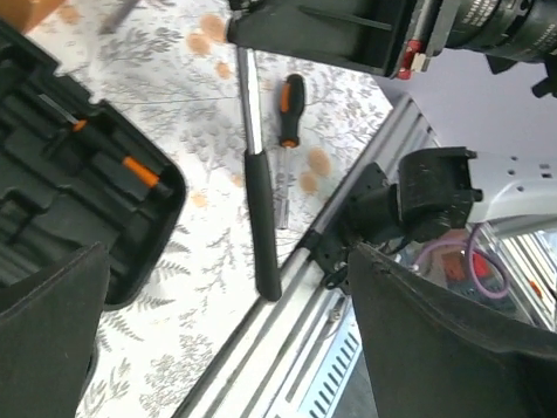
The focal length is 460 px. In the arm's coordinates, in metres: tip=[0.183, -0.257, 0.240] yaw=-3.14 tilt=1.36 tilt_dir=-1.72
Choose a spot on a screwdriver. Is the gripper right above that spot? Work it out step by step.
Screwdriver: at (291, 109)
Where the gripper would land: (36, 332)
Gap right in the picture ≈ 0.229 m
Gap up in the picture ≈ 0.269 m
Picture right, in the arm's axes = (cos(yaw), sin(yaw)) = (cos(-3.14), sin(-3.14)) = (-1.000, -0.002)
Picture up, in the arm's axes = (-sin(yaw), cos(yaw)) = (0.002, -1.000)
Move = gap right × picture right + gap up × picture up = 0.229 × (-1.000, -0.002) + 0.269 × (0.002, -1.000) = (-0.228, -0.269) m
Target = tip + move = (0.183, -0.257) + (-0.228, -0.269) = (-0.045, -0.526) m
Length of the move = √((-0.228)² + (-0.269)²) = 0.353 m
Lined up (within 0.02 m)? 0.353 ≥ 0.02, so no
